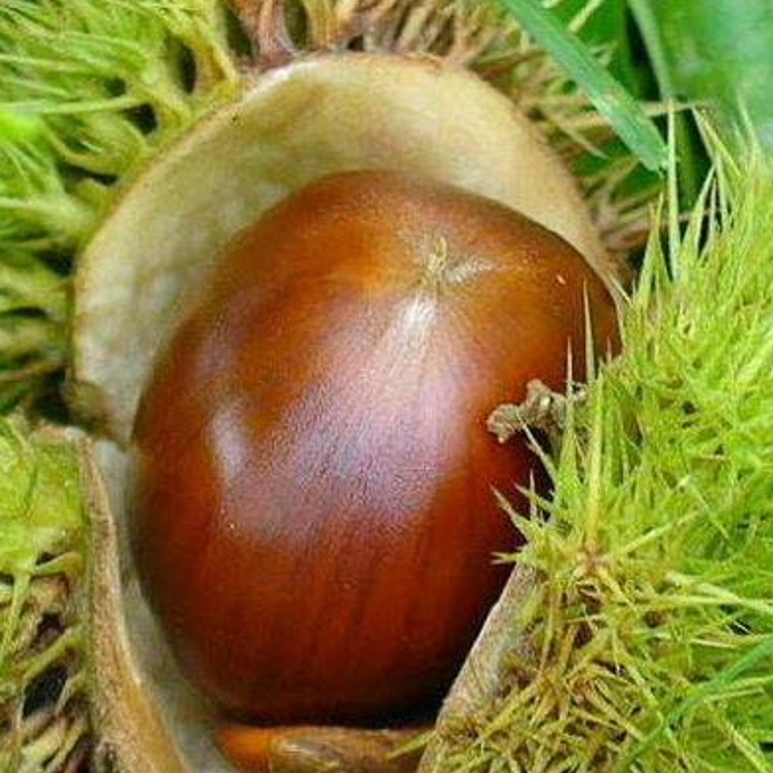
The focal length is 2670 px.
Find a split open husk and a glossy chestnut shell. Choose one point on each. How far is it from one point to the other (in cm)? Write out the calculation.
Split open husk: at (121, 361), depth ~ 16.3 cm
Glossy chestnut shell: at (350, 444), depth ~ 14.1 cm
Offset in the image plane ~ 1.5 cm
Depth offset = 16.3 - 14.1 = 2.2 cm
Distance = sqrt(offset in the image plane**2 + depth offset**2) = sqrt(1.5**2 + 2.2**2) = 2.7 cm
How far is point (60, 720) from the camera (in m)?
0.149
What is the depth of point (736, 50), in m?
0.171
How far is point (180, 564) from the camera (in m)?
0.146
